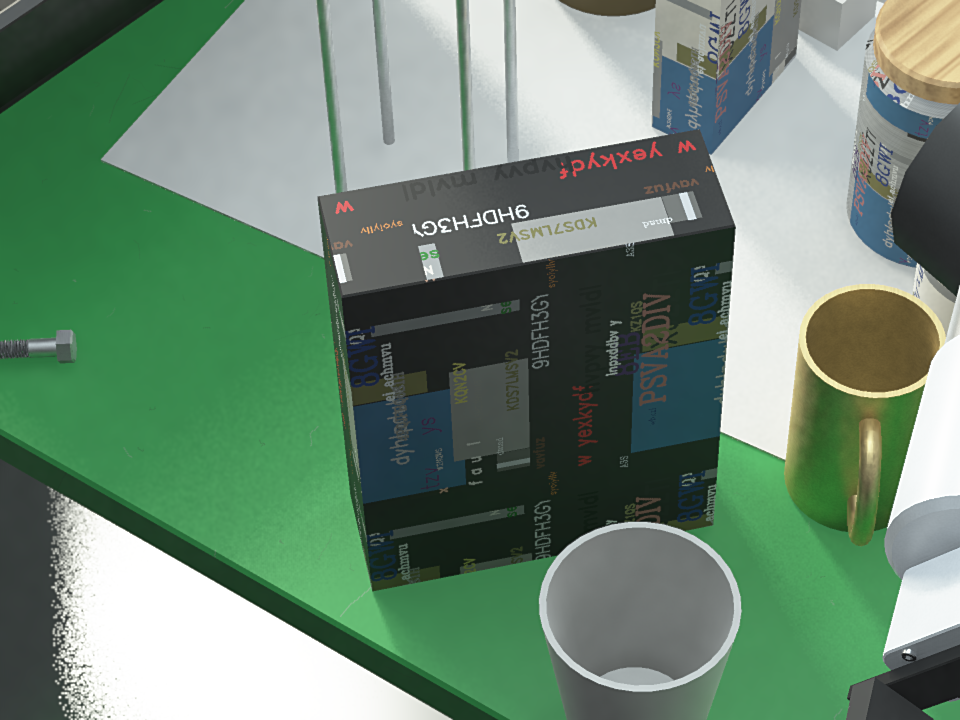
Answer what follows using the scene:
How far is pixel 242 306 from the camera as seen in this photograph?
1.35 meters

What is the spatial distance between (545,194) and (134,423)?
0.30m

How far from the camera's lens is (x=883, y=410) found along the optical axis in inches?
46.44

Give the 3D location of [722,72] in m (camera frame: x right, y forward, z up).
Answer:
(0.126, 1.367, 0.150)

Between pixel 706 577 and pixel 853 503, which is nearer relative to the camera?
pixel 706 577

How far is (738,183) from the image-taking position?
1.40 metres

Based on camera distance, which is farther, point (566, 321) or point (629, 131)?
point (629, 131)

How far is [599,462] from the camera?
1.20m

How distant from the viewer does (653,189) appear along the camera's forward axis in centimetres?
110.4

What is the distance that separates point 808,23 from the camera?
145.8 cm

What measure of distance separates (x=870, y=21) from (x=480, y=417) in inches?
17.28

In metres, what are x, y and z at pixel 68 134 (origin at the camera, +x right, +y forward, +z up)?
(-0.224, 1.434, 0.123)

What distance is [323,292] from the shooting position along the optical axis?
1.36 m

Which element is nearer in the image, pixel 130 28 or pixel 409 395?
pixel 409 395

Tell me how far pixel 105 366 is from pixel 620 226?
350 millimetres

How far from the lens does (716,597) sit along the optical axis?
114.2cm

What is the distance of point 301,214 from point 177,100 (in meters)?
0.11
